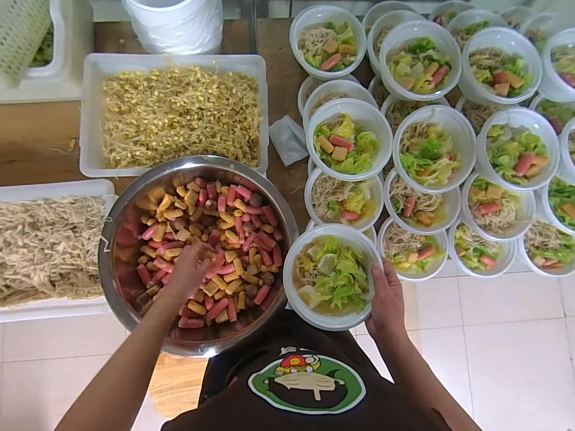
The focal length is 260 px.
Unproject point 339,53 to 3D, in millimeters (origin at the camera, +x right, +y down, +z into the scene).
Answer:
(118, -366, 578)

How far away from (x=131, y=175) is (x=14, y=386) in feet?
6.046

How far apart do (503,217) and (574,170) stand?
149 mm

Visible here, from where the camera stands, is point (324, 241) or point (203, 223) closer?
point (324, 241)

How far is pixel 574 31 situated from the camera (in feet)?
1.672

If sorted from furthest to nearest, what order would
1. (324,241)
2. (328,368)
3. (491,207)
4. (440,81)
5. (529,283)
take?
(529,283)
(491,207)
(440,81)
(324,241)
(328,368)

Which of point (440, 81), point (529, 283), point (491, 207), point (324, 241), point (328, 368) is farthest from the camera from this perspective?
point (529, 283)

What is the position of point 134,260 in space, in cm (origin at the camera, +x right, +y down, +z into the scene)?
(-34.3, 10.1, 57.3)

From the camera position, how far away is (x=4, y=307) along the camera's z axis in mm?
560

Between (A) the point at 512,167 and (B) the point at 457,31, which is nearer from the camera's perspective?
(A) the point at 512,167

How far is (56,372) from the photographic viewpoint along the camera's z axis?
1602 mm

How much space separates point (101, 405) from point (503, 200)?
803 mm

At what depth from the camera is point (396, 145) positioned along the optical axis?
1.644 feet

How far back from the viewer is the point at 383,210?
0.564m

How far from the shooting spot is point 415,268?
0.619m

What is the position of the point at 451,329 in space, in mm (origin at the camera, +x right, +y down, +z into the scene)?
(924, 645, 1444)

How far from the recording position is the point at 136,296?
57.9 cm

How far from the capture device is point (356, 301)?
0.424 m

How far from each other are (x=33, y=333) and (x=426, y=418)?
7.117ft

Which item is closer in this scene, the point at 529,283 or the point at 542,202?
the point at 542,202

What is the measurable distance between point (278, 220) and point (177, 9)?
1.513ft

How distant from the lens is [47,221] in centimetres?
59.4

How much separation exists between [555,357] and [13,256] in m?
2.384
